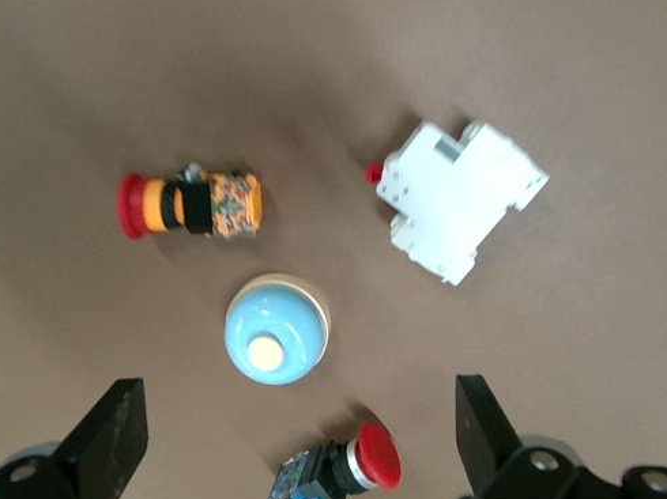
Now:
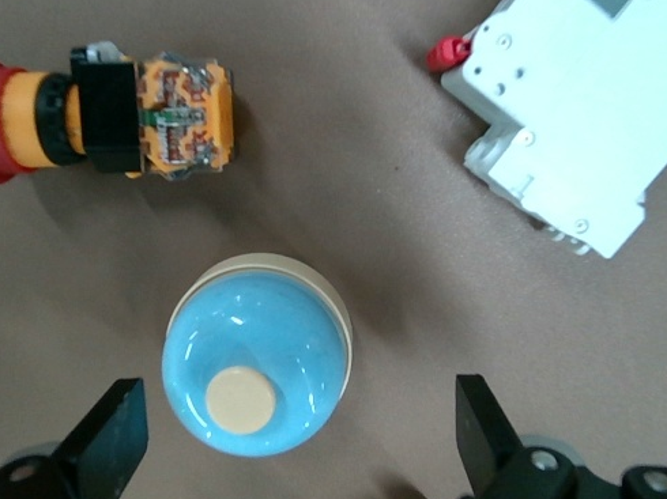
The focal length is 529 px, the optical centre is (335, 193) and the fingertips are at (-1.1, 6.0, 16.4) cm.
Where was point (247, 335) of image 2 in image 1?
[269, 320]
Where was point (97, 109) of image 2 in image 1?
[191, 205]
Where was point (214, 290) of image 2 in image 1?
[253, 295]
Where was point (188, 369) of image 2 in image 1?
[239, 337]
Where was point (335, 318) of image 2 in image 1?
[318, 312]
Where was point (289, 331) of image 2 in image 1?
[292, 319]
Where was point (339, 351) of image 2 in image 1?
[320, 329]
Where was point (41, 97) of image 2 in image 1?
[162, 197]
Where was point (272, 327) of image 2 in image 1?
[283, 316]
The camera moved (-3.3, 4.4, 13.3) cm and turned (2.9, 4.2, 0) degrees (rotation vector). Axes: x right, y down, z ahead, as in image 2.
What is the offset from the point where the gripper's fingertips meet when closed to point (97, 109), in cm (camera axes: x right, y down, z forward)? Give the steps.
Match in image 1: (191, 205)
Lens distortion: small
Corrected for the turn = (191, 205) rotated by (-2.9, -4.2, 0) degrees = (148, 232)
Disparity in y = 232 - 109 = 123 px
Pixels from centre = 232 - 193 = 39 px
Depth = (focal length × move down - pixels from centre × move ahead) / disparity = (529 × 4.4 - 39 × 13.3) / 123 = (2327.6 - 518.7) / 123 = 1808.9 / 123 = 14.7 cm
Right of the camera = (x - centre x) × depth / focal length = (97 - 335) × 14.7 / 529 = -6.6 cm
Down from the camera = (y - centre y) × depth / focal length = (109 - 193) × 14.7 / 529 = -2.3 cm
Offset = (right, down, depth) - fingertips = (-6.6, -2.3, 14.7) - (-1.1, 6.0, 16.4) = (-5.5, -8.3, -1.7) cm
Between the fingers? no
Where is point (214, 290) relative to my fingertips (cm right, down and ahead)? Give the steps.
Match in image 1: (253, 295)
Lens distortion: small
Corrected for the turn = (253, 295) rotated by (-2.9, -4.2, 0) degrees = (212, 325)
Disparity in y = 325 - 290 = 35 px
Pixels from centre = 325 - 193 = 132 px
Depth = (focal length × move down - pixels from centre × move ahead) / disparity = (529 × 4.4 - 132 × 13.3) / 35 = (2327.6 - 1755.6) / 35 = 572 / 35 = 16.3 cm
Right of the camera = (x - centre x) × depth / focal length = (214 - 335) × 16.3 / 529 = -3.7 cm
Down from the camera = (y - centre y) × depth / focal length = (290 - 193) × 16.3 / 529 = 3.0 cm
Offset = (right, down, depth) - fingertips = (-3.7, 3.0, 16.3) - (-1.1, 6.0, 16.4) = (-2.6, -3.0, -0.1) cm
Between the fingers? no
